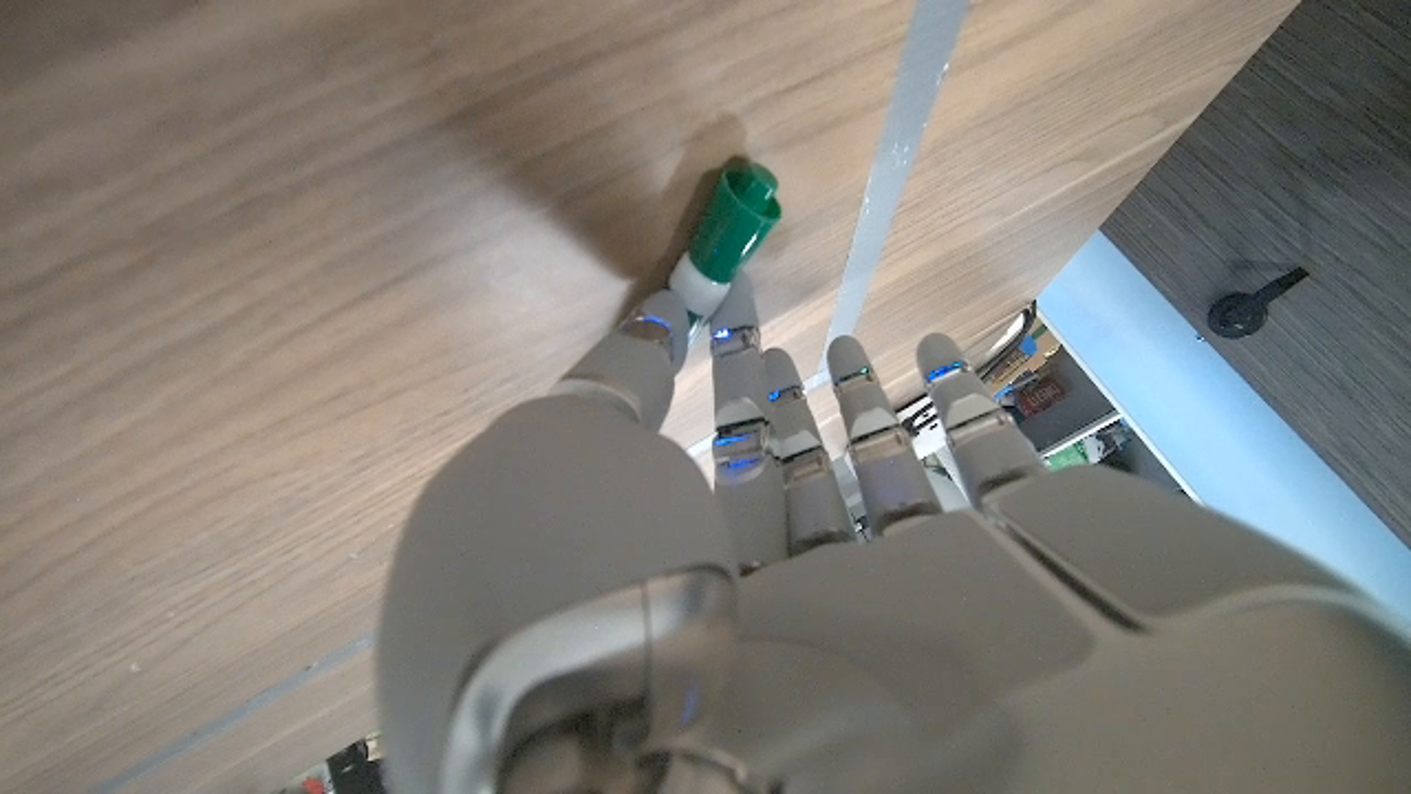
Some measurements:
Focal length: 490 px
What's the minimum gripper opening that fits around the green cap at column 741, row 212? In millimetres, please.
16 mm
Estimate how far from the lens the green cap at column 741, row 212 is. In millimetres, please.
124 mm
